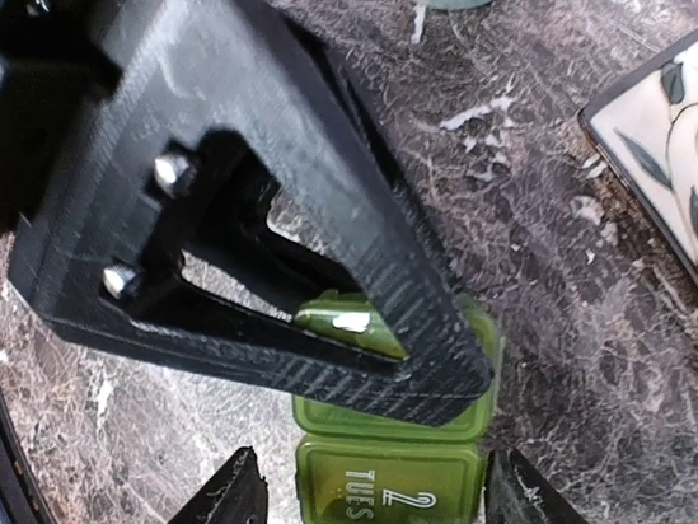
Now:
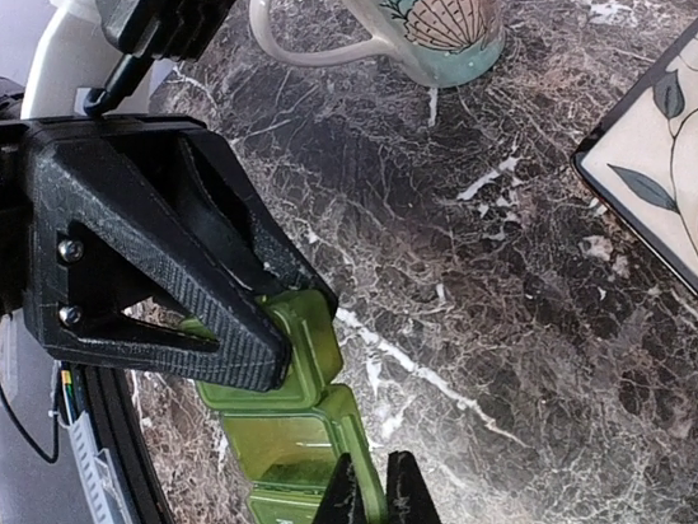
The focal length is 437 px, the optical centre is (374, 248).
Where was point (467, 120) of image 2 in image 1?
[457, 47]
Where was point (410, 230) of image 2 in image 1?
hidden
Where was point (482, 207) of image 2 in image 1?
[468, 142]
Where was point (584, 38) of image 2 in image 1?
[588, 5]
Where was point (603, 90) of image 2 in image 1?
[603, 59]
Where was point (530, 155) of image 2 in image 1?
[525, 100]
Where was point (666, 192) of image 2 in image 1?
[663, 172]
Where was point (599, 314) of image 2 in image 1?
[586, 278]
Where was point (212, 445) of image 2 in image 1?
[90, 393]
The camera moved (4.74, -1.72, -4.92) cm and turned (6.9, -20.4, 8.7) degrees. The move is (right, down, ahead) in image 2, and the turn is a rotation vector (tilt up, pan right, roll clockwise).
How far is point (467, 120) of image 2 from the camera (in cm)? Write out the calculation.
Match in image 1: (457, 47)
Lens distortion: too large to triangulate
Estimated depth: about 24.6 cm
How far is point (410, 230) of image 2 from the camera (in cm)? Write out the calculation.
Match in image 1: hidden, so can't triangulate
Estimated depth: about 24.1 cm
